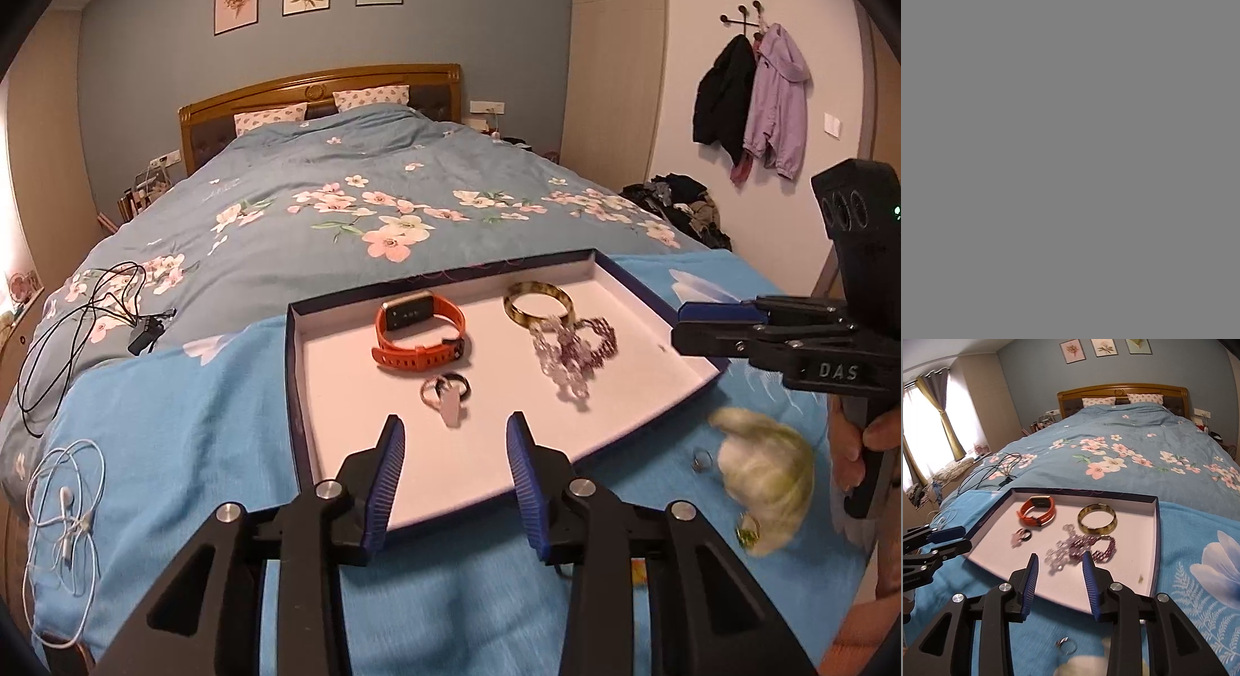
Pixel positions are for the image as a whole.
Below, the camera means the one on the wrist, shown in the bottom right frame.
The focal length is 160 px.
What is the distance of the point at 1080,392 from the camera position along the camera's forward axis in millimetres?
1774

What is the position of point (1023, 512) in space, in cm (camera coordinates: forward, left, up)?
(28.9, 9.0, -0.8)

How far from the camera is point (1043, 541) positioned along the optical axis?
0.776 ft

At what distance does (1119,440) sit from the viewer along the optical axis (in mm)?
751

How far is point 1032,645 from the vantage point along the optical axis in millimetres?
118

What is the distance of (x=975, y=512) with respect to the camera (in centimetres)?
33.3

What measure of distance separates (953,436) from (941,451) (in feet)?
0.979

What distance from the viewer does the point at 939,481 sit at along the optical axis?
1.577 metres

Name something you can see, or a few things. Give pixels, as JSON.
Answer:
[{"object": "loose ring", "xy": [1066, 646]}, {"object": "blanket", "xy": [1188, 611]}]

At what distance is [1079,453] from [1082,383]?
6.282 ft

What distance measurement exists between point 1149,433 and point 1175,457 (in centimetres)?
37.6

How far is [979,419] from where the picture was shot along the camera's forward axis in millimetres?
1860

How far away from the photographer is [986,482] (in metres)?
0.742

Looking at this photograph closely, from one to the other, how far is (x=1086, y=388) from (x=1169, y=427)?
1346 millimetres

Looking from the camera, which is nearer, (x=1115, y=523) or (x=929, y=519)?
(x=1115, y=523)

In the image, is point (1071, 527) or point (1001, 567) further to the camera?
point (1071, 527)

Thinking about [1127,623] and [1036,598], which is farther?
[1036,598]

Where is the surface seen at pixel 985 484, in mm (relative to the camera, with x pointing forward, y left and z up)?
(731, 438, 122)
